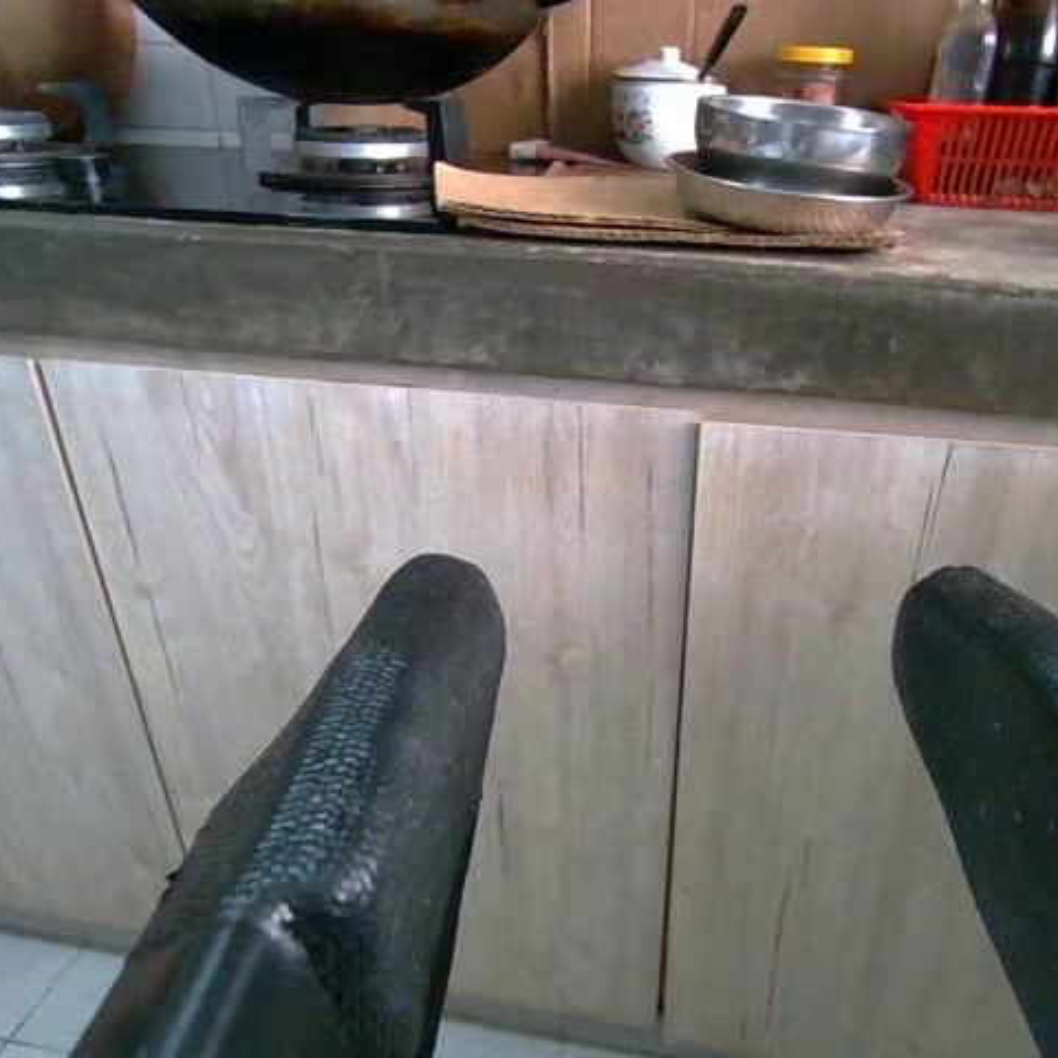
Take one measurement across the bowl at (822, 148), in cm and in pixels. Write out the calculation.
True size: about 13.1 cm
Edge pixels: (697, 134), (902, 158)
Size in pixels = sqrt((902 - 697)^2 + (158 - 134)^2) = 206 px
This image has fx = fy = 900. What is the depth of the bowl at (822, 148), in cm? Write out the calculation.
Depth = focal length * true size / size in pixels = 900 * 13.1 / 206 = 57.2 cm
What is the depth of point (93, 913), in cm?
92.0
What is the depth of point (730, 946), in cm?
76.2
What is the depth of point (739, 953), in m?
0.765
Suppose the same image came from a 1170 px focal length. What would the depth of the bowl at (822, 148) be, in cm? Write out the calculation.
Depth = focal length * true size / size in pixels = 1170 * 13.1 / 206 = 74.4 cm
